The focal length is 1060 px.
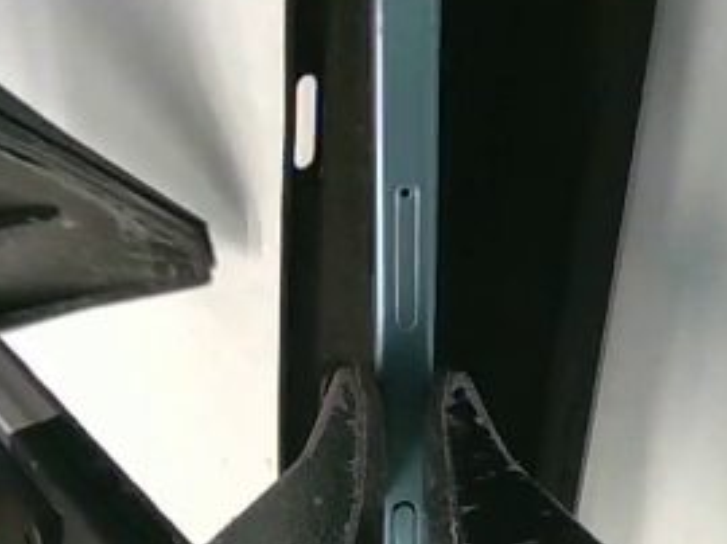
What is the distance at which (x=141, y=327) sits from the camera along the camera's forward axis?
311 mm

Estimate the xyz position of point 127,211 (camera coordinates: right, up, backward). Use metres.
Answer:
(-0.052, 0.013, -0.236)

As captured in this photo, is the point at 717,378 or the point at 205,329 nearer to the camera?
the point at 717,378

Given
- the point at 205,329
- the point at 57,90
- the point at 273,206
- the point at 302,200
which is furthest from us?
the point at 57,90

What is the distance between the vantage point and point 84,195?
0.233 m

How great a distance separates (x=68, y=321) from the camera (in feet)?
1.154

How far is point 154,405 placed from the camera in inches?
12.54

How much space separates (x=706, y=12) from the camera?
14.6 centimetres

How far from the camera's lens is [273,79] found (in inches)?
9.01

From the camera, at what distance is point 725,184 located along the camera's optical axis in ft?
0.494

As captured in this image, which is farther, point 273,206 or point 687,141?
point 273,206

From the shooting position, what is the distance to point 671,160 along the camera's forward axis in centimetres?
15.6

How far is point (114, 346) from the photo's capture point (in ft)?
1.081

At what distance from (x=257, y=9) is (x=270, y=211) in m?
0.045

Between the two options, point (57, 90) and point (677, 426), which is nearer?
point (677, 426)

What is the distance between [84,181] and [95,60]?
70 mm

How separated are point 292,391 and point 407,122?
12.6 centimetres

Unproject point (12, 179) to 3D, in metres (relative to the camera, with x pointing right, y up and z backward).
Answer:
(-0.075, 0.020, -0.230)

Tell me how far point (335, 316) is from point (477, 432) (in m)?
0.106

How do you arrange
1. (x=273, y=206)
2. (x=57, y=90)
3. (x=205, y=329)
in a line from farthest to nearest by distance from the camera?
(x=57, y=90) → (x=205, y=329) → (x=273, y=206)

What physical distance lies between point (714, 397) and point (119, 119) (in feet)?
0.605

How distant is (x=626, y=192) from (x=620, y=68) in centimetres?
2.1

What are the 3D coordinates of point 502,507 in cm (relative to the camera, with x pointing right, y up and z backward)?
(1.2, -2.1, -9.4)
